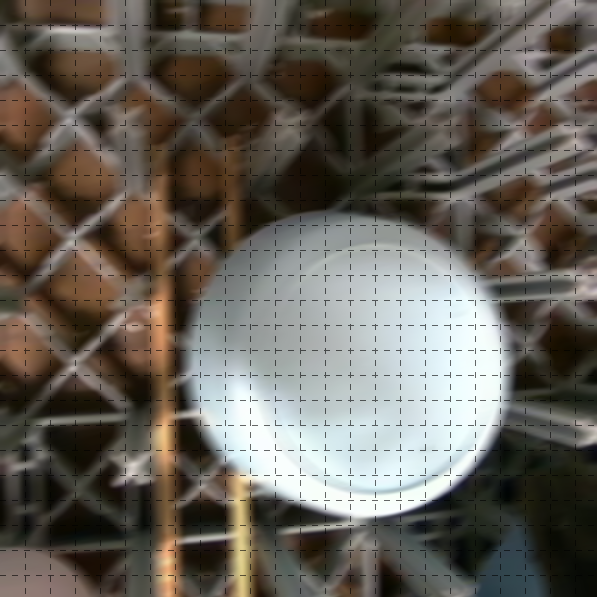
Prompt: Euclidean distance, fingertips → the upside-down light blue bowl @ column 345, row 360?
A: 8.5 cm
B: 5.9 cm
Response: A

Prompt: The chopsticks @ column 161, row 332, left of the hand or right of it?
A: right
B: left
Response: B

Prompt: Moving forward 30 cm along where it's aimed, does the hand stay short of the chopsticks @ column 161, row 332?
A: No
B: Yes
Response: A

